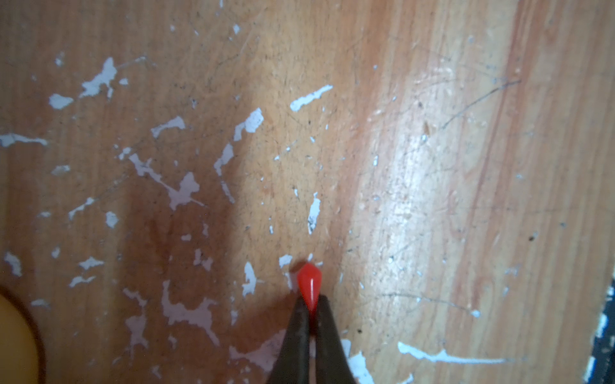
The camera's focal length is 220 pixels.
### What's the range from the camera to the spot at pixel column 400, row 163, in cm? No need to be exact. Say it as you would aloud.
nine centimetres

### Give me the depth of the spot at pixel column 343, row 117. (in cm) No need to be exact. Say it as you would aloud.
nine centimetres

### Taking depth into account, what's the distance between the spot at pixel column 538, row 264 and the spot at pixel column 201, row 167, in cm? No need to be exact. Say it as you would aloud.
sixteen centimetres

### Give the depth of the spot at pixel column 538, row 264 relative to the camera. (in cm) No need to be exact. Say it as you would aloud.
ten centimetres

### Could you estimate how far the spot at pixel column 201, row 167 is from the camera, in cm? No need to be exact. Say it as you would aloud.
nine centimetres

